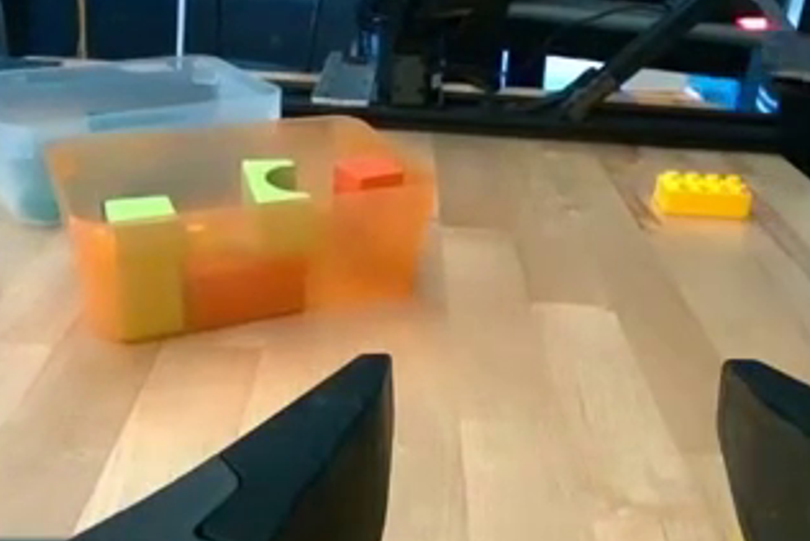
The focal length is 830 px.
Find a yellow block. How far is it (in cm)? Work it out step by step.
Position in the image: (690, 193)
Opposite edges: (655, 191), (749, 198)
Apparent size = √((749 - 655)² + (198 - 191)²) = 94 px
Real size ≈ 7.0 cm
Distance = focal length × real size / apparent size = 830 × 7.0 / 94 = 61.8 cm
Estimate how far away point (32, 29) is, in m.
2.416
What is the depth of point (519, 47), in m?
1.047
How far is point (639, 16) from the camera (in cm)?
103.0
